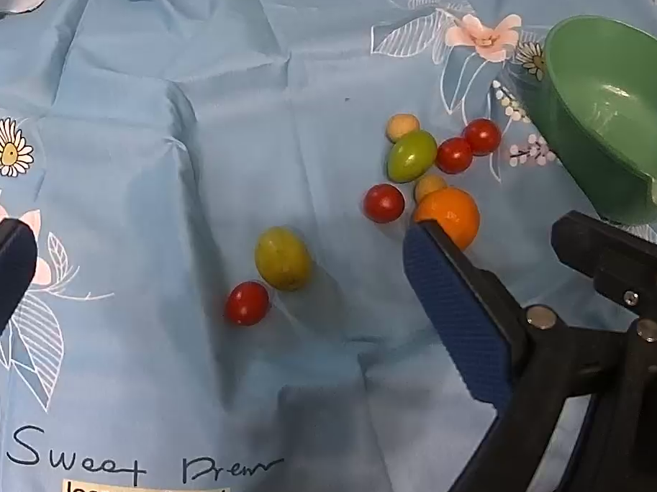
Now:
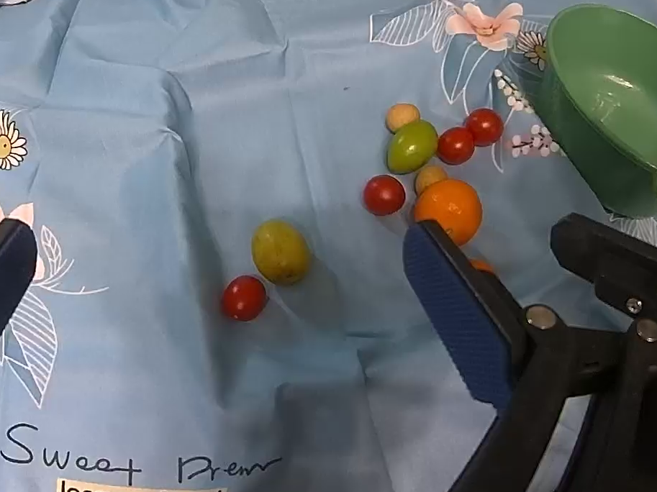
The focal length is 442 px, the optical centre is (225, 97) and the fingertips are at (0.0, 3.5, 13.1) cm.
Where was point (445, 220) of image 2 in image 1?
[445, 224]
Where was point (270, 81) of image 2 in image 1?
[273, 92]
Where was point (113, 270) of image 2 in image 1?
[119, 277]
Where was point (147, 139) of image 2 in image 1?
[152, 148]
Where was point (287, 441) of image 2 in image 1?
[289, 442]
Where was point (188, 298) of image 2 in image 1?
[192, 303]
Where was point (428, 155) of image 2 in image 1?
[427, 164]
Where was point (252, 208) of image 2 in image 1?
[255, 217]
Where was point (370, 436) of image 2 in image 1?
[369, 439]
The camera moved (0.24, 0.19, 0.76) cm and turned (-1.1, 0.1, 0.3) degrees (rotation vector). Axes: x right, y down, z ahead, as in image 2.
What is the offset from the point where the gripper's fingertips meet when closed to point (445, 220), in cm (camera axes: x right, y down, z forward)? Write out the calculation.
Same point in image 1: (445, 224)
Lens distortion: too large to triangulate
Estimated depth ≈ 24.2 cm
Right of the camera ≈ 13.6 cm
Down from the camera ≈ 7.6 cm
From the fingertips = (right, down, depth) − fingertips = (13.6, 7.6, 24.2) − (0.0, 3.5, 13.1) = (13.6, 4.1, 11.1) cm
Would closing now pinch that exact spot? no
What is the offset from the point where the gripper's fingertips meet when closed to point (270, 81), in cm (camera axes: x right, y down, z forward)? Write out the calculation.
Same point in image 1: (273, 92)
Lens distortion: small
Corrected for the turn = (273, 92) rotated by (1.1, -0.1, -0.3) degrees = (272, 83)
Shift in x = 272 − 270 = 2 px, too small to triangulate
Estimated depth ≈ 39.2 cm
Right of the camera = (x − centre x) × depth / focal length = (270 − 225) × 39.2 / 442 = 4.0 cm
Down from the camera = (y − centre y) × depth / focal length = (81 − 97) × 39.2 / 442 = -1.4 cm
From the fingertips = (right, down, depth) − fingertips = (4.0, -1.4, 39.2) − (0.0, 3.5, 13.1) = (4.0, -4.9, 26.1) cm
Would closing now pinch that exact spot? no
